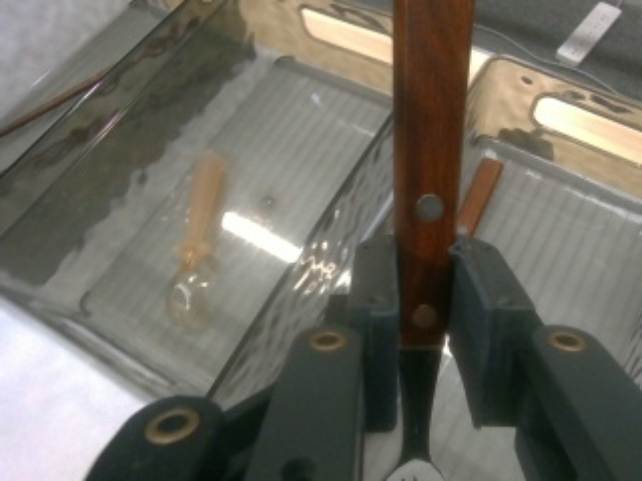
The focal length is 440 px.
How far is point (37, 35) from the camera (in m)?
0.36
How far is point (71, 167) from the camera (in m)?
0.25
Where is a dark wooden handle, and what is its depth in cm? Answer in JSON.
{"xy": [430, 21], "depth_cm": 7.1}
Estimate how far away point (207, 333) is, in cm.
28.1
